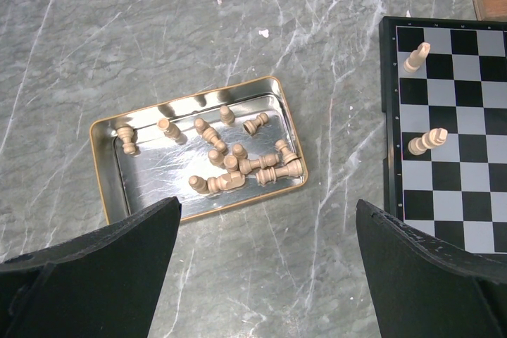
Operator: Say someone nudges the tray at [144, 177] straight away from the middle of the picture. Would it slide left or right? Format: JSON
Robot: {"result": "left"}
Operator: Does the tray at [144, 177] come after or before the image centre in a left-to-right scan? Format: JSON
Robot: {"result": "before"}
